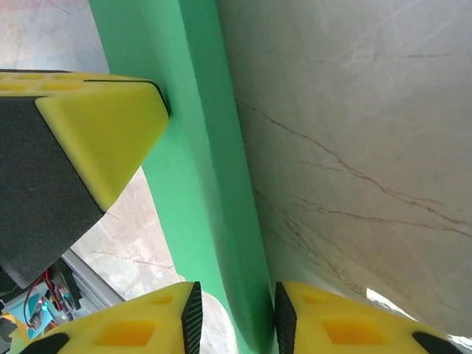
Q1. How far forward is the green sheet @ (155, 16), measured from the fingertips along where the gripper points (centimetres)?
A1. 3.8 cm

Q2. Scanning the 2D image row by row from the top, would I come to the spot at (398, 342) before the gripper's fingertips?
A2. No

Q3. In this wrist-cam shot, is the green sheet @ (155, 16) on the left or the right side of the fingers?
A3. Left

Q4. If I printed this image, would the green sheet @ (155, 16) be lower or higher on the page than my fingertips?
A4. Higher

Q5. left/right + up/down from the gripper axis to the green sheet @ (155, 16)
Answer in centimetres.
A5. 2.4 cm left; 7.1 cm up

